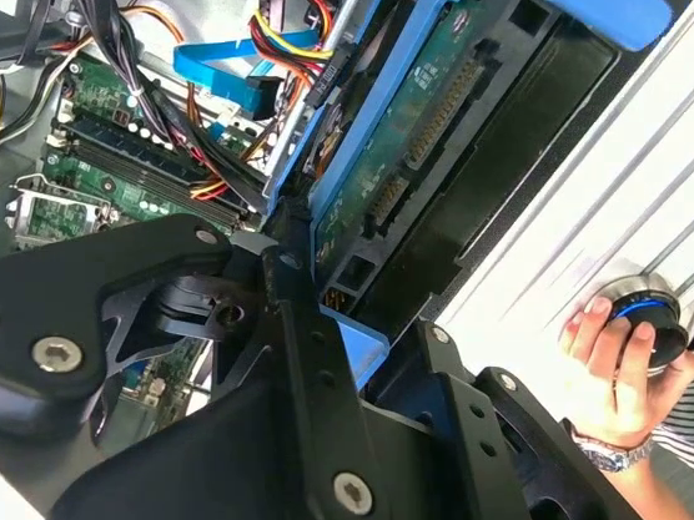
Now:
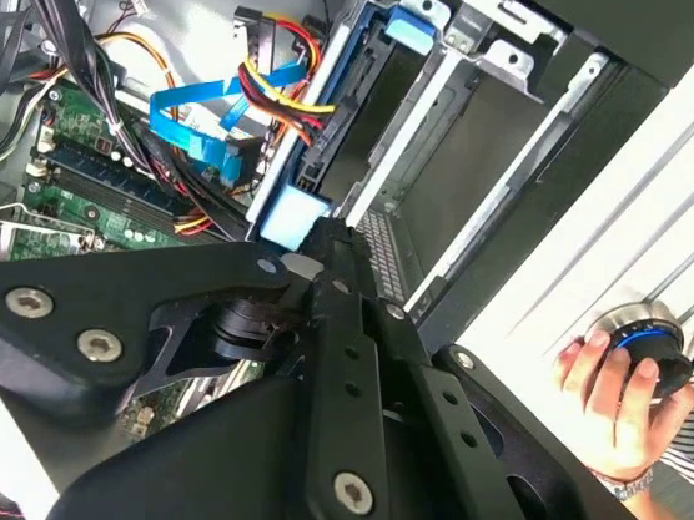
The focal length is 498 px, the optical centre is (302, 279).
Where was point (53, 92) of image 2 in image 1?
[73, 65]
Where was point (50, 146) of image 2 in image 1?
[70, 117]
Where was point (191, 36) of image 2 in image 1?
[206, 11]
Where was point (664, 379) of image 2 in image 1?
[661, 349]
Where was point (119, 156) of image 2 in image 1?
[136, 127]
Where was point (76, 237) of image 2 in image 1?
[93, 208]
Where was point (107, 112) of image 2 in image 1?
[129, 79]
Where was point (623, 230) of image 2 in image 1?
[621, 203]
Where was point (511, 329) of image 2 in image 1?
[512, 302]
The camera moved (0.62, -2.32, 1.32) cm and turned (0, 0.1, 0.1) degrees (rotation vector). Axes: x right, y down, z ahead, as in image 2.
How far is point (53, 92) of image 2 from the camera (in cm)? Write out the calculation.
Same point in image 1: (73, 65)
Lens distortion: small
With the camera's turn undone = (73, 65) rotated by (0, -0.1, -0.1) degrees = (72, 65)
Parallax in y = 65 − 92 = -27 px
Pixels from centre = 65 − 279 = -214 px
Depth = (focal length × move down − pixels from centre × move ahead) / parallax = (498 × (-2.32) − (-214) × 1.32) / (-27) = (-1155.36 − (-282.48)) / (-27) = -872.88 / (-27) = 32.3 cm
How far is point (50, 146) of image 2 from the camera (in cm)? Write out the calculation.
Same point in image 1: (70, 117)
Lens distortion: small
With the camera's turn undone = (70, 117) rotated by (0, -0.1, -0.1) degrees = (69, 117)
Parallax in y = 117 − 146 = -29 px
Pixels from centre = 117 − 279 = -162 px
Depth = (focal length × move down − pixels from centre × move ahead) / parallax = (498 × (-2.32) − (-162) × 1.32) / (-29) = (-1155.36 − (-213.84)) / (-29) = -941.52 / (-29) = 32.5 cm
